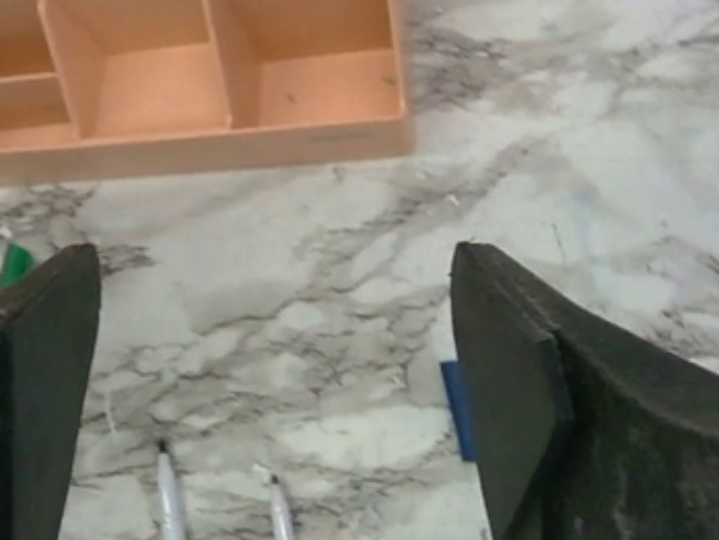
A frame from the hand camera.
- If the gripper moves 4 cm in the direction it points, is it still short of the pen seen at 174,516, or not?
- Nope
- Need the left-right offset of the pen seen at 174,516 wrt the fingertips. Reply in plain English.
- The side offset from the fingertips to the pen seen at 174,516 works out to 0.053 m left.
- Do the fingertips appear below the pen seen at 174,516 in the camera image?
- Nope.
